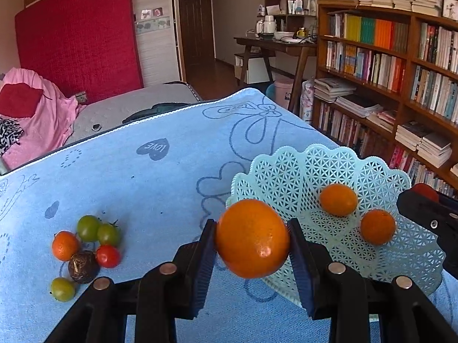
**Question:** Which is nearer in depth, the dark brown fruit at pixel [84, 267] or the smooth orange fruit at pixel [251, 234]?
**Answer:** the smooth orange fruit

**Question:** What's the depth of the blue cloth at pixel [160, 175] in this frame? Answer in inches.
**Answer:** 12.8 inches

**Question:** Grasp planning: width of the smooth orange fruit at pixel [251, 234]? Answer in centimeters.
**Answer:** 3.4 centimeters

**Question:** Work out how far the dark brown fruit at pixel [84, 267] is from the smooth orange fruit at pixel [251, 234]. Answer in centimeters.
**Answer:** 20.6 centimeters

